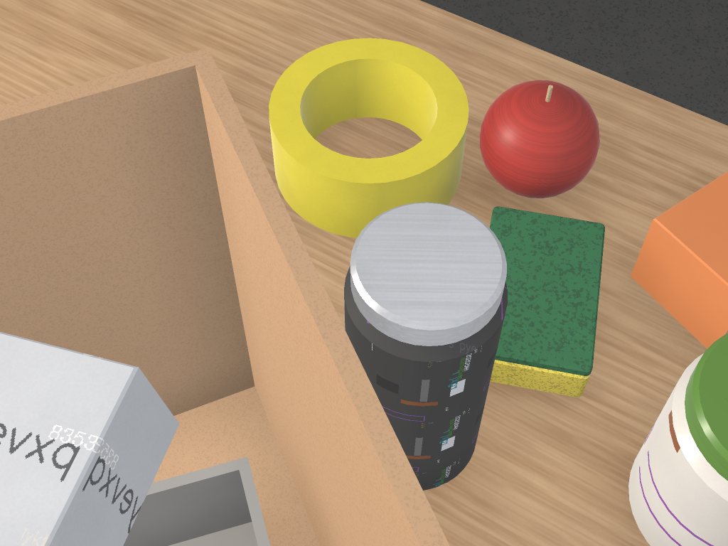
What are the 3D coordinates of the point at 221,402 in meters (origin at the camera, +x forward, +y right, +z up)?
(0.490, -0.071, -0.064)

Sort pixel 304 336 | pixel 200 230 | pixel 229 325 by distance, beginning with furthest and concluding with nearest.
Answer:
pixel 229 325
pixel 200 230
pixel 304 336

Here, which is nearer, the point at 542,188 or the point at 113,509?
the point at 113,509

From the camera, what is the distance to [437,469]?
0.443m

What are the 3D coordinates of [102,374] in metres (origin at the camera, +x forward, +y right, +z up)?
(0.262, -0.070, -0.027)

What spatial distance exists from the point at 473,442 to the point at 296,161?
17.7cm

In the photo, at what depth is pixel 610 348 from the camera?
511 millimetres

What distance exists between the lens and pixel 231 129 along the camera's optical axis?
0.986 ft

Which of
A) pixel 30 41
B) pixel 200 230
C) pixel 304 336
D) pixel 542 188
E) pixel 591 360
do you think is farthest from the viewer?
pixel 30 41

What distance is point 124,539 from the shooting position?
10.79 inches

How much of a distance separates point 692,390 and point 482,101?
11.09 inches

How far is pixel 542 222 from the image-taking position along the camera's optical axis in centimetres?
52.1

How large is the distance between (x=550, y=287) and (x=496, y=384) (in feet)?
0.185

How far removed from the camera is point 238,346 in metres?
0.459

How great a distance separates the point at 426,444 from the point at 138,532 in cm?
13.0

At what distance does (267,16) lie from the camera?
0.657 m

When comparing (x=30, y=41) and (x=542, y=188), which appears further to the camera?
(x=30, y=41)

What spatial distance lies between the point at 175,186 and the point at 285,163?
0.183m

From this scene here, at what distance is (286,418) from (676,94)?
5.132ft

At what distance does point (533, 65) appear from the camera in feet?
2.069

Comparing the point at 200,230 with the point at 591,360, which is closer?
the point at 200,230

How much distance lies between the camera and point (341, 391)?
0.846 feet

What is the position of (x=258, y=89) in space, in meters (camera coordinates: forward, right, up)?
(0.618, -0.066, 0.115)
